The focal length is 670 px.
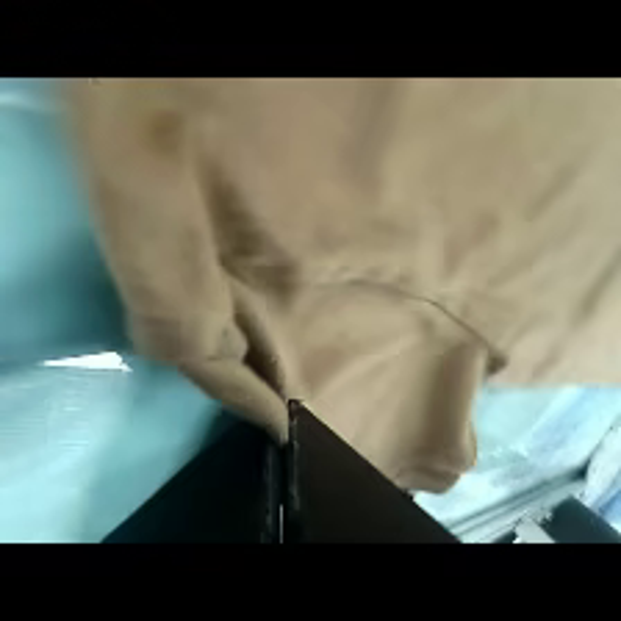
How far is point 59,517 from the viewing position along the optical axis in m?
0.173

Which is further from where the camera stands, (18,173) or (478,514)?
(478,514)

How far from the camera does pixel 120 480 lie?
180mm

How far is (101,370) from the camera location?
6.02 inches

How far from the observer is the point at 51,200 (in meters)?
0.122

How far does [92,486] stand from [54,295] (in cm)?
6.3

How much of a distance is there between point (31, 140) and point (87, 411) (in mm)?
69

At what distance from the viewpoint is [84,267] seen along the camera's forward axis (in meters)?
0.134

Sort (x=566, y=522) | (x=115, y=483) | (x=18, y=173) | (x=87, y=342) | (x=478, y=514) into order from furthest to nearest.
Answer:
(x=566, y=522)
(x=478, y=514)
(x=115, y=483)
(x=87, y=342)
(x=18, y=173)

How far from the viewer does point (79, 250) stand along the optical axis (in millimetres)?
131

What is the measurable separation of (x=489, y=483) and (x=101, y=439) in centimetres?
37.8

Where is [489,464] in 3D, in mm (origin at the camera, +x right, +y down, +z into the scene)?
(136, 97, 453)

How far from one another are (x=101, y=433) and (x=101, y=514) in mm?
31

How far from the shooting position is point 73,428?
0.158 m

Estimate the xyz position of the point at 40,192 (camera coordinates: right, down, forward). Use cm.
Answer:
(-4.5, -2.3, 11.9)

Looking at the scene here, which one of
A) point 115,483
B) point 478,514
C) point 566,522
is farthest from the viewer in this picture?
point 566,522

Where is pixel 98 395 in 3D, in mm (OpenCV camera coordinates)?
(-45, 17, 157)

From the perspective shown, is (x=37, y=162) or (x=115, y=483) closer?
(x=37, y=162)

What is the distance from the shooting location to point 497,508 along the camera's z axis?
53.5 cm

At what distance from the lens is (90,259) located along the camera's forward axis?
0.440 ft

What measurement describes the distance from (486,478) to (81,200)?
409mm

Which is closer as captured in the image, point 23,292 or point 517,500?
point 23,292

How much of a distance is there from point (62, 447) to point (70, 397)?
0.015m
